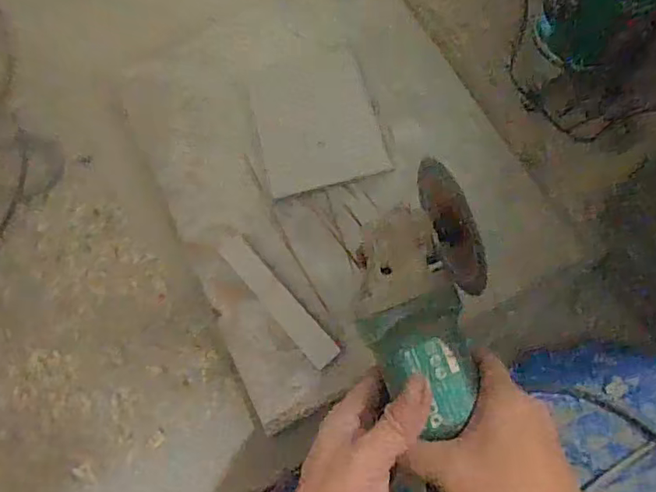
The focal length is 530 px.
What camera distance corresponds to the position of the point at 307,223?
52.4cm

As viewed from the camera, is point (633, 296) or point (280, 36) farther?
point (280, 36)

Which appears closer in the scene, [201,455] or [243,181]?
[201,455]

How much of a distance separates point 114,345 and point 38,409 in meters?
0.091

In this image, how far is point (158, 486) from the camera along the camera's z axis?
484mm

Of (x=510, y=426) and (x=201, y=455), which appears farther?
(x=201, y=455)

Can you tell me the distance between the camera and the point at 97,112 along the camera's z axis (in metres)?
0.592

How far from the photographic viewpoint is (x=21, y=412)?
510 millimetres

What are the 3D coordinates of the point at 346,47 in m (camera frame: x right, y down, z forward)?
(0.020, -0.215, 0.576)

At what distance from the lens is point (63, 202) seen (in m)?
0.570

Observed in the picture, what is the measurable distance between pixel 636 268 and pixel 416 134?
9.99 inches

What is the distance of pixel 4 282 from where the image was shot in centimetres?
55.3

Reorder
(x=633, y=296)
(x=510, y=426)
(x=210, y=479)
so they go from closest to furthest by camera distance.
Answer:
(x=510, y=426)
(x=210, y=479)
(x=633, y=296)

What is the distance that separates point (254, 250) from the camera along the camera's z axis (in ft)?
1.690

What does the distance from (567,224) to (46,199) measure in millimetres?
544

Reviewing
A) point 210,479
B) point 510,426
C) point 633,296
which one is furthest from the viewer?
point 633,296

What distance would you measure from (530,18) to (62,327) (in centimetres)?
56.1

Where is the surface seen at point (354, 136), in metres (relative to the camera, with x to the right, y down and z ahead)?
(0.028, -0.113, 0.551)

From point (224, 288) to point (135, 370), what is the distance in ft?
0.394

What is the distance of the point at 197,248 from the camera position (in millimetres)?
526

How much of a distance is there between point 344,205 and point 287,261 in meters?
0.081

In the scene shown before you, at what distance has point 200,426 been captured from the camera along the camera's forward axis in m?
0.495

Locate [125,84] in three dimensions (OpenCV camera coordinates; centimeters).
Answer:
(-23.0, -18.3, 60.3)
